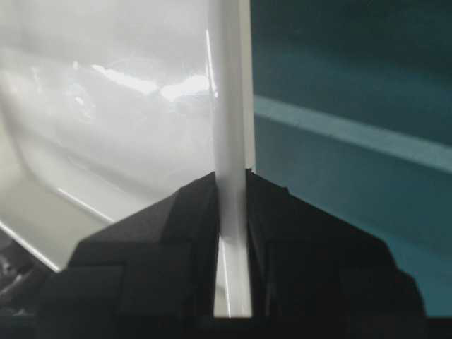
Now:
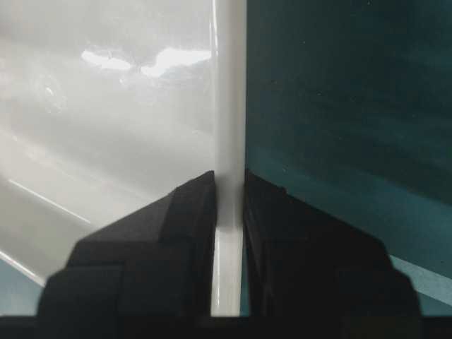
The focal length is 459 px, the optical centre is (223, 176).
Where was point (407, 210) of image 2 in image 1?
out of view
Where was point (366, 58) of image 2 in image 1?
out of view
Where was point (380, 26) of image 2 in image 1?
out of view
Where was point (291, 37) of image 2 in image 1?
out of view
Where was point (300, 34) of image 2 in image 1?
out of view
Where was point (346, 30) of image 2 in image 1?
out of view
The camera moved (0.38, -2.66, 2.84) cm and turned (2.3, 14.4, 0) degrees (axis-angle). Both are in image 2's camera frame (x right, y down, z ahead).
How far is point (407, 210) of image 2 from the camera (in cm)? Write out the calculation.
Match in image 1: out of view, so can't triangulate
Estimated depth ≈ 14.7 cm
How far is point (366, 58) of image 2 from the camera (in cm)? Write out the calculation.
Match in image 1: out of view, so can't triangulate
Estimated depth ≈ 13.3 cm
